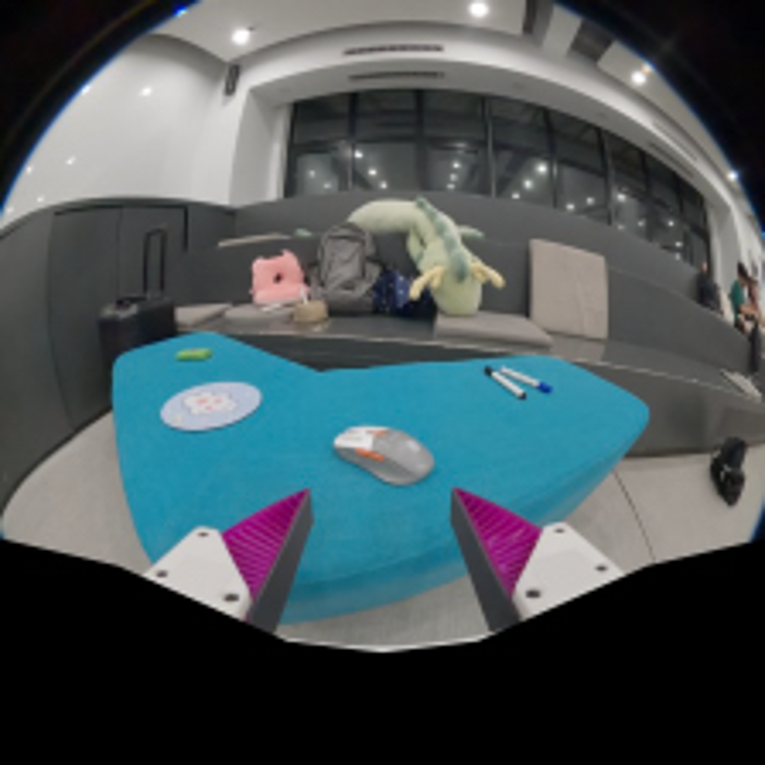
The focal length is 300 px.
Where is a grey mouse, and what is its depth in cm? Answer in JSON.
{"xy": [397, 459], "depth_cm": 33.4}
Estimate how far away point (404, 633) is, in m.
0.456
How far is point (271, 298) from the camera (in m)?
1.351
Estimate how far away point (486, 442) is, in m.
0.418
